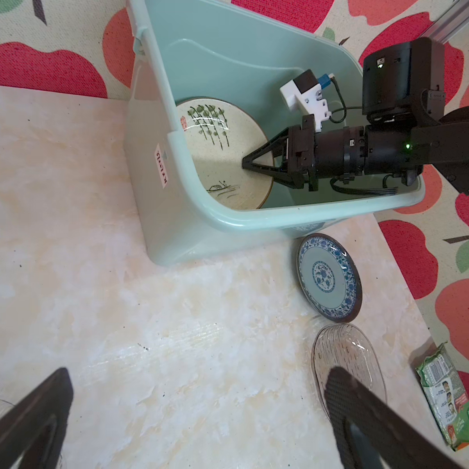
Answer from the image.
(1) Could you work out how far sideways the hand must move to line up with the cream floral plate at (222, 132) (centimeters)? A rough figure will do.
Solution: right by 4
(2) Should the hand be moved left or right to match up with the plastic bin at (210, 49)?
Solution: right
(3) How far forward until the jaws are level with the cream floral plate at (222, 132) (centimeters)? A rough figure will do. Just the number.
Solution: 35
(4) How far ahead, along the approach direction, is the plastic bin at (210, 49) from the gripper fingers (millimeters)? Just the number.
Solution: 331
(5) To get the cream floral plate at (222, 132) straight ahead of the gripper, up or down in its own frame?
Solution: up
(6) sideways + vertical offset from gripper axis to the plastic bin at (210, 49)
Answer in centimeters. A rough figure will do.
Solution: right by 2 and up by 13
